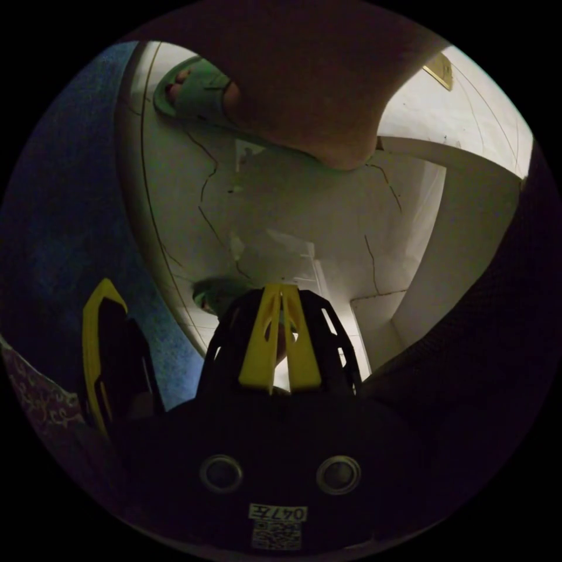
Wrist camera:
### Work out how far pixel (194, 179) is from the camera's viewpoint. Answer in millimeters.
186 millimetres

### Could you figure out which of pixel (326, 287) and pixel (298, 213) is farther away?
pixel (326, 287)

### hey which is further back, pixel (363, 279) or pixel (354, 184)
pixel (363, 279)

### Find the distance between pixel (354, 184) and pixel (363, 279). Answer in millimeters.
212 millimetres

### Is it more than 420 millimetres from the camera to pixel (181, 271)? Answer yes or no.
no

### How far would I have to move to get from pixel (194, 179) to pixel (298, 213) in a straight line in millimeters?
165 millimetres

